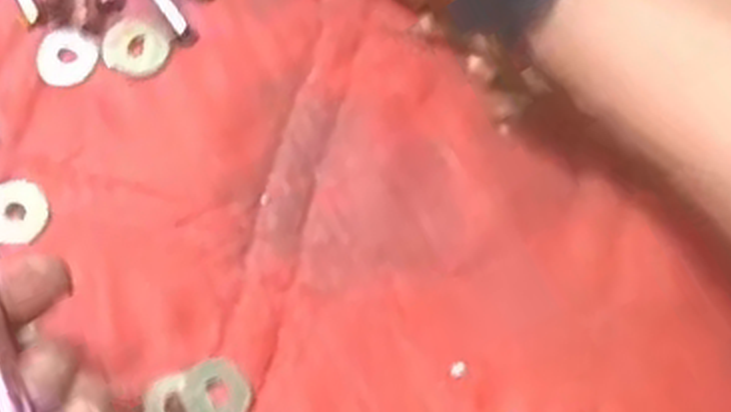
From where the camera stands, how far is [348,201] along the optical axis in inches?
16.09

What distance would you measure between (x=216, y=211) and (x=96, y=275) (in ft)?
0.15

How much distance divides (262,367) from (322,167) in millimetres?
76

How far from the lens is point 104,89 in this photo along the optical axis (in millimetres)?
414

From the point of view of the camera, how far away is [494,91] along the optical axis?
0.43 meters

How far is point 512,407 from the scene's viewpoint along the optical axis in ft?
1.26

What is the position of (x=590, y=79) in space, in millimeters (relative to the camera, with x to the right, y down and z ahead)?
(63, -36, 349)

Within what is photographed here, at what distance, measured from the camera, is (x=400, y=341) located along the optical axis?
0.39m

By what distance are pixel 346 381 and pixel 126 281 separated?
0.08 meters

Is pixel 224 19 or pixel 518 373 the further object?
pixel 224 19

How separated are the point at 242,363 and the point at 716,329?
0.492ft

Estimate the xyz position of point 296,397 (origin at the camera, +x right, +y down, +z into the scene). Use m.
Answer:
(-0.022, 0.060, 0.376)

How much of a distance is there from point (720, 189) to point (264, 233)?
144 mm

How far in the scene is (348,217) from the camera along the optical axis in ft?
1.33

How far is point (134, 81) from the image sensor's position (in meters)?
0.41

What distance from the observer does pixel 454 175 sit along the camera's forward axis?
0.41 m

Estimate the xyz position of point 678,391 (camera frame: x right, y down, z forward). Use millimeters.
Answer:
(96, 57, 394)

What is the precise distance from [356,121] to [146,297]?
0.10 m

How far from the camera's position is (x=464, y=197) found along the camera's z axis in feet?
1.34
